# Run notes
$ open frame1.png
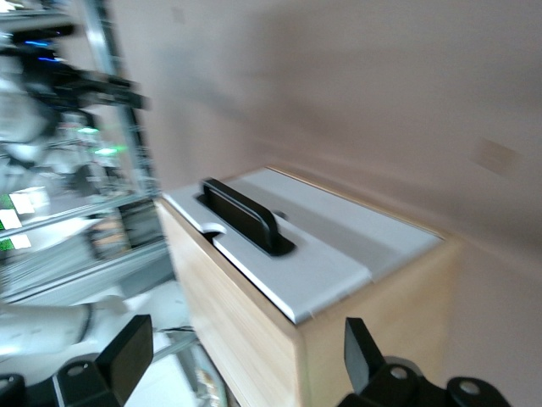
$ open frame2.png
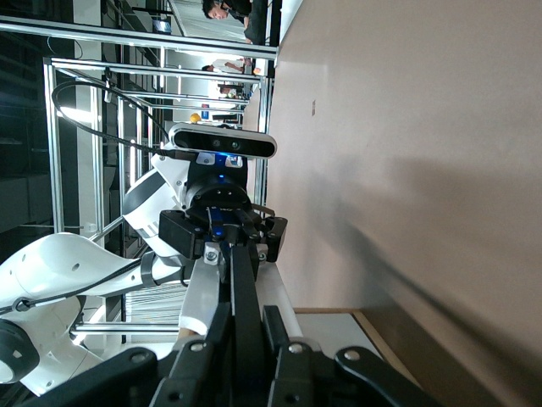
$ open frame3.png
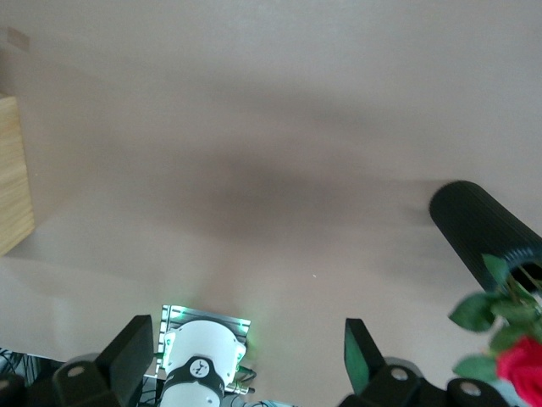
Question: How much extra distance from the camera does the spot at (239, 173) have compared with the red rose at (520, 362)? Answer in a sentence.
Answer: Along the optical axis, the spot at (239, 173) is offset behind the red rose at (520, 362) by 251 millimetres.

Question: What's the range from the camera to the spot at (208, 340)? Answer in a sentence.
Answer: The camera is separated from the spot at (208, 340) by 691 millimetres.

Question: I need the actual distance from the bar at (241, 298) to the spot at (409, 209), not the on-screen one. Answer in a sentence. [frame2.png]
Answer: The distance from the bar at (241, 298) to the spot at (409, 209) is 205 millimetres.

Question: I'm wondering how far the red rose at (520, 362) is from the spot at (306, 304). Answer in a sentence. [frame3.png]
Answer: Between the spot at (306, 304) and the red rose at (520, 362), the distance is 424 millimetres.

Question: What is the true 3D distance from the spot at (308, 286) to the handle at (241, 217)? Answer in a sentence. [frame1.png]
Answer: Going straight from the spot at (308, 286) to the handle at (241, 217) covers 117 millimetres.

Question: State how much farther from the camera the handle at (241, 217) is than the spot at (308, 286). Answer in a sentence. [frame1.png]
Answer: Compared with the spot at (308, 286), the handle at (241, 217) is farther from the lens by 85 millimetres.

